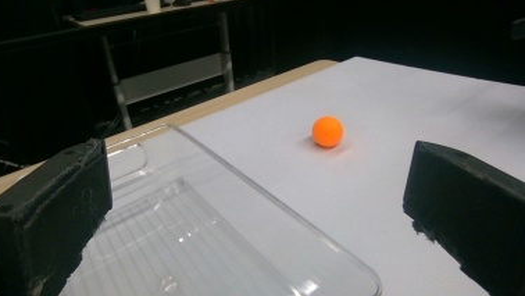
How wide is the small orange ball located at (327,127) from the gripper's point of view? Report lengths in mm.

It's about 39 millimeters across.

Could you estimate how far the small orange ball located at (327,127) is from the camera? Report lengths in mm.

It's roughly 389 millimeters from the lens.

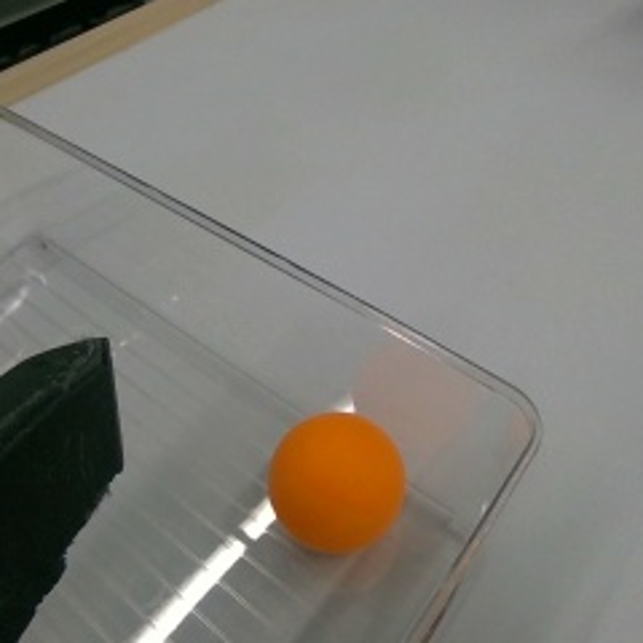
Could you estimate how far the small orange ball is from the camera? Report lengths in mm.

It's roughly 162 millimeters from the lens.

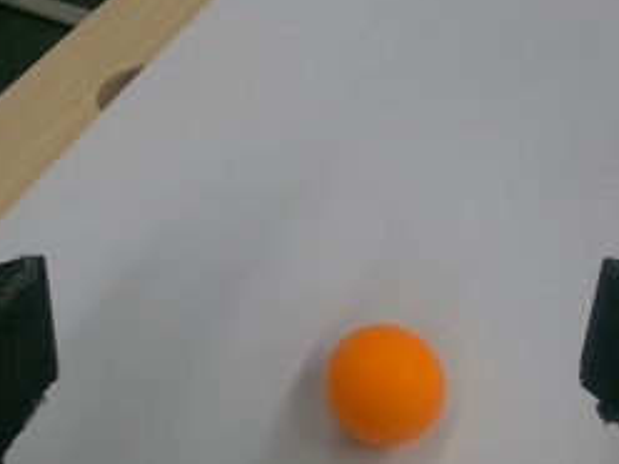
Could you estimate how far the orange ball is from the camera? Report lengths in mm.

It's roughly 172 millimeters from the lens.

